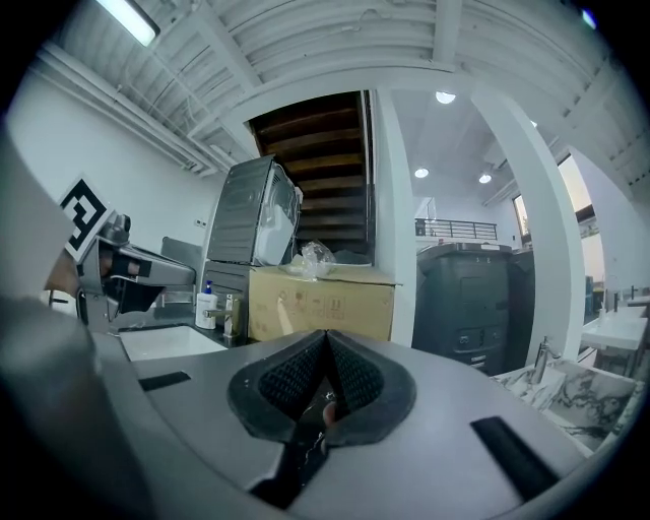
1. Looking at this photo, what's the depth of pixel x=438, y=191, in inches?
I'd estimate 148.3 in.
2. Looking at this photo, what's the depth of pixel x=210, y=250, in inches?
I'd estimate 39.7 in.
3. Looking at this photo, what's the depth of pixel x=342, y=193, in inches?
I'd estimate 76.0 in.
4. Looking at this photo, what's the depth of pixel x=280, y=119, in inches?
I'd estimate 53.6 in.
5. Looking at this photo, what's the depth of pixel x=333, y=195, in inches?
I'd estimate 79.0 in.
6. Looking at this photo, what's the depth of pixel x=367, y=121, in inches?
I'd estimate 54.4 in.
